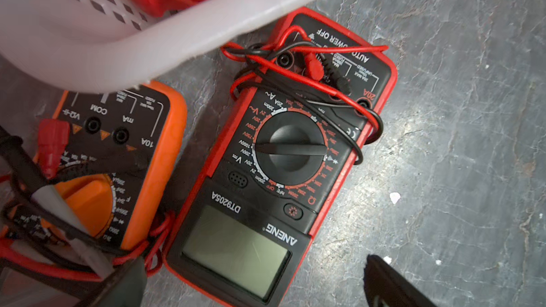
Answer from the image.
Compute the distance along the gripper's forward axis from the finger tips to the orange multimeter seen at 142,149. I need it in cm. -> 5.7 cm
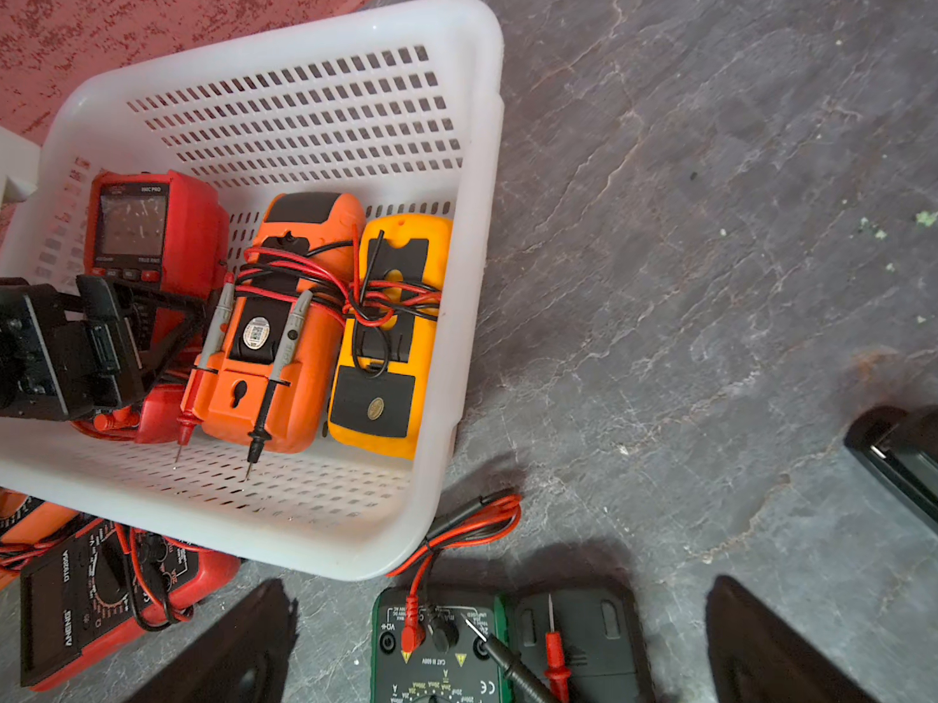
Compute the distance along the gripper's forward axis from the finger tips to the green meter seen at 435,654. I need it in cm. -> 8.0 cm
